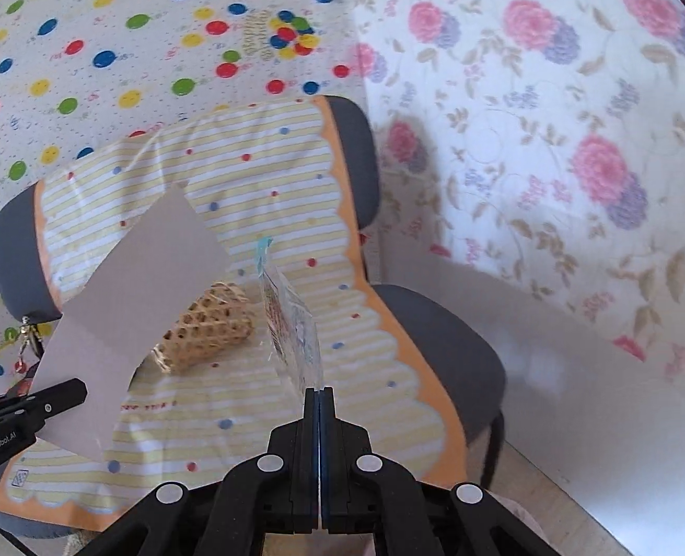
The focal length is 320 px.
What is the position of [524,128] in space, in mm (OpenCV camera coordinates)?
(326, -276, 463)

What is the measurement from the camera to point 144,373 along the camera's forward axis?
369 millimetres

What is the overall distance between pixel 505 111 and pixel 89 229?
0.757 m

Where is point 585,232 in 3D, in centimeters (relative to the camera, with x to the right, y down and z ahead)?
(40.7, -9.0, 42.2)

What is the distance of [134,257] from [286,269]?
36.2 cm

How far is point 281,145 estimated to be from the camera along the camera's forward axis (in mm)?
497

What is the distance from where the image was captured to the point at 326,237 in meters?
0.545

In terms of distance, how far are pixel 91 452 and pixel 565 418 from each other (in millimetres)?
778

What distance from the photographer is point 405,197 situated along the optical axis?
2.685 ft

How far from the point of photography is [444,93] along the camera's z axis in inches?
23.10

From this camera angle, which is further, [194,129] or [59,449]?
[194,129]

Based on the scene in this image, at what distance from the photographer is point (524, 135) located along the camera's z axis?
1.539ft

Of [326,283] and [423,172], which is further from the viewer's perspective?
[423,172]

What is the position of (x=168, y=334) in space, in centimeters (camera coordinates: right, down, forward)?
(-20.5, 6.3, 33.7)

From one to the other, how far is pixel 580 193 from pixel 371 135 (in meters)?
0.374

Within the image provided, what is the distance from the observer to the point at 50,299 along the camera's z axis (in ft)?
1.372

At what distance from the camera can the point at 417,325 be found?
0.416 m

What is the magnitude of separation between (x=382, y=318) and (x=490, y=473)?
0.269 meters

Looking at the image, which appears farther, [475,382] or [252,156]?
[252,156]

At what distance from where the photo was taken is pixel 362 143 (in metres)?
0.529

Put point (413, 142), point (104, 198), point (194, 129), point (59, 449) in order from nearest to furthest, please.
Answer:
1. point (59, 449)
2. point (104, 198)
3. point (194, 129)
4. point (413, 142)

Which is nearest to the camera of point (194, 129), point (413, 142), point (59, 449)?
point (59, 449)

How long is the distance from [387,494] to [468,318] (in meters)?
0.745
